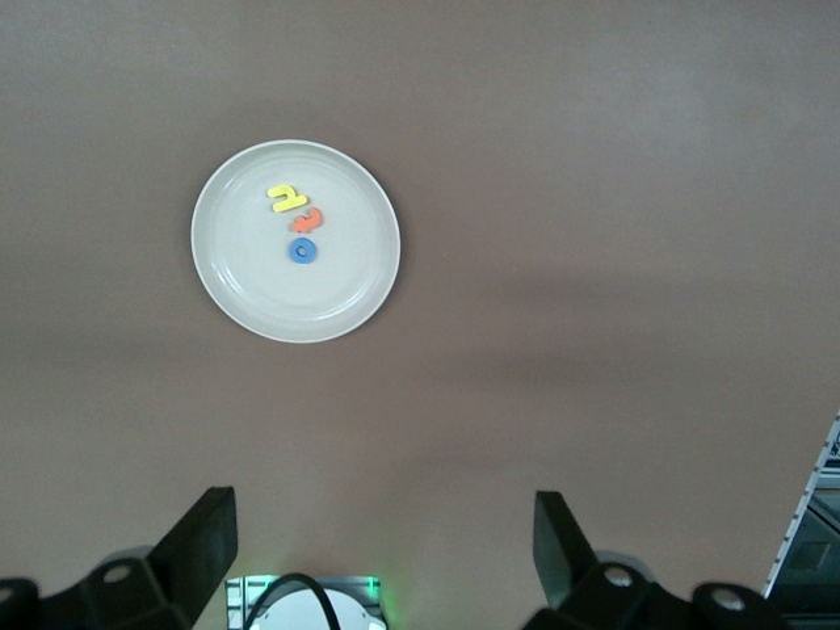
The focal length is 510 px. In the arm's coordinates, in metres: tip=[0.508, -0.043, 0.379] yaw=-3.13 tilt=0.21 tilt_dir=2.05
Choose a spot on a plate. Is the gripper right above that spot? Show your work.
Plate: at (295, 230)
Going straight down, the gripper lands at: (373, 266)
Error right in the picture ~ -0.075 m
Error up in the picture ~ 0.039 m
Picture right, in the arm's axes = (cos(yaw), sin(yaw)) = (cos(-3.13), sin(-3.13)) = (-1.000, -0.012)
Picture up, in the arm's axes = (-sin(yaw), cos(yaw)) = (0.012, -1.000)
Move = error right * picture right + error up * picture up = -0.075 * (-1.000, -0.012) + 0.039 * (0.012, -1.000) = (0.075, -0.038) m
New position = tip + move = (0.508, -0.043) + (0.075, -0.038) = (0.583, -0.081) m
Distance to move = sqrt(0.075**2 + (-0.038)**2) = 0.084 m
Lined up (within 0.02 m)? 0.084 >= 0.02, so no
